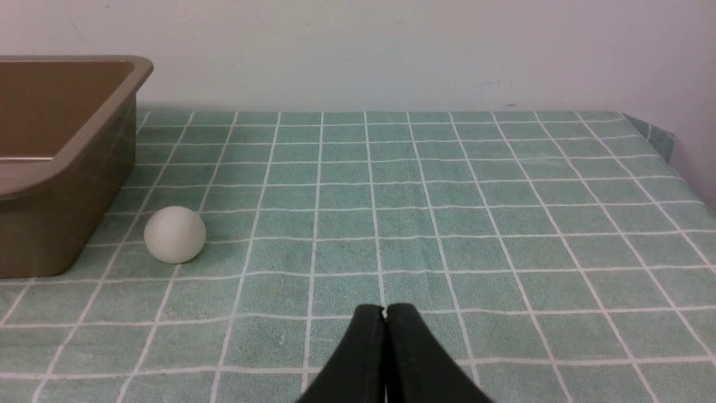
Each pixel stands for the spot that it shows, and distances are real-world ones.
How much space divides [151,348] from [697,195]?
0.448 meters

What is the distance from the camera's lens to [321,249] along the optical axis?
1.246 feet

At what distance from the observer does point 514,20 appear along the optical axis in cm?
53.3

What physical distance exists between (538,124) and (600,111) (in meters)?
0.085

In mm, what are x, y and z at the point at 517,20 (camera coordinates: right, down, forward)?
(155, -199, 532)

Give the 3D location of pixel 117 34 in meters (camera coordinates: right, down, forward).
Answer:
(-0.261, -0.183, 0.530)

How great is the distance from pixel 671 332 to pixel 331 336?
208mm

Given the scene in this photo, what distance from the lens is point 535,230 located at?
39.8 centimetres

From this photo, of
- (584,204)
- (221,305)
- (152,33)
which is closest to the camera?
(221,305)

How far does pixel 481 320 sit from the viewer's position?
1.050 feet

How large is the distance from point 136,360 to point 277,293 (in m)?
0.092

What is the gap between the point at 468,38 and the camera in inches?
21.36

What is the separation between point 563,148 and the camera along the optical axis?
50.8 centimetres

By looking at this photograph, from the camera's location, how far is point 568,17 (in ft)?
1.747

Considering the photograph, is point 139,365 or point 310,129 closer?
point 139,365

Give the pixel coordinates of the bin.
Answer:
[66,146]

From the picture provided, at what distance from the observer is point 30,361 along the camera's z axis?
30.2cm

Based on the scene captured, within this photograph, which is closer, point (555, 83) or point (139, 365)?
point (139, 365)
